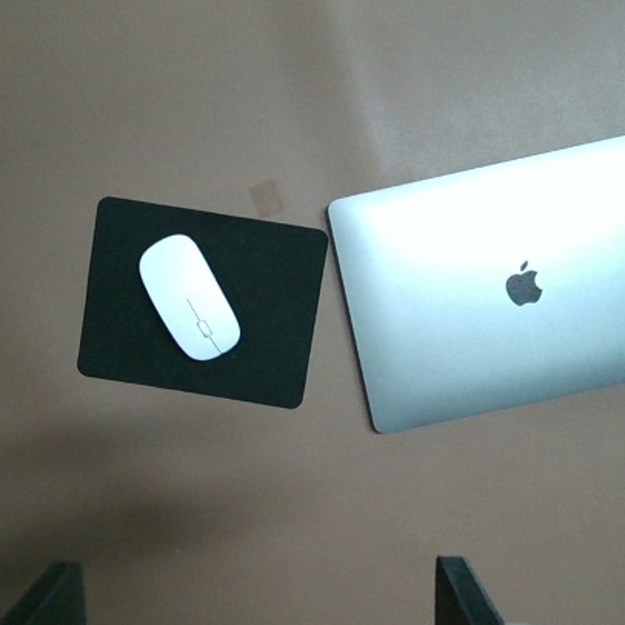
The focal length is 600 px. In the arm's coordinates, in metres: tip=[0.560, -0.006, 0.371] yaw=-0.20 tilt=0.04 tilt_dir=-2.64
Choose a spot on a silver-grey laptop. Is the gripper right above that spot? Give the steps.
Silver-grey laptop: pixel (530, 279)
Where the gripper would land: (302, 368)
Offset right in the image ≈ 0.200 m
Offset up in the image ≈ 0.075 m
Image right, in the arm's axes = (cos(yaw), sin(yaw)) = (cos(-0.20), sin(-0.20)) = (0.980, -0.199)
Image up, in the arm's axes = (-sin(yaw), cos(yaw)) = (0.199, 0.980)
Move = offset right * image right + offset up * image up = 0.200 * (0.980, -0.199) + 0.075 * (0.199, 0.980) = (0.211, 0.034) m
Target = tip + move = (0.560, -0.006) + (0.211, 0.034) = (0.771, 0.028) m
Length of the move = sqrt(0.211^2 + 0.034^2) = 0.214 m
Lined up (within 0.02 m)? 0.214 >= 0.02, so no
